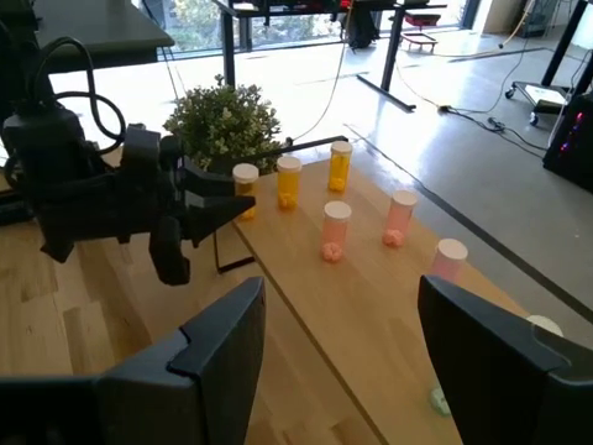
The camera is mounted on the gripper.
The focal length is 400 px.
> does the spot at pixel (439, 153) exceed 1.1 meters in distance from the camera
yep
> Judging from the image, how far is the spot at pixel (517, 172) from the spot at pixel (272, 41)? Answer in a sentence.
The 3D distance between the spot at pixel (517, 172) and the spot at pixel (272, 41) comes to 2.41 meters.
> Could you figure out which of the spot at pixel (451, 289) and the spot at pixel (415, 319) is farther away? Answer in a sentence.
From the camera's viewpoint, the farther of the spot at pixel (451, 289) and the spot at pixel (415, 319) is the spot at pixel (415, 319).
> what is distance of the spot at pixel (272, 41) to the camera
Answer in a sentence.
The distance between the camera and the spot at pixel (272, 41) comes out to 3.66 meters.
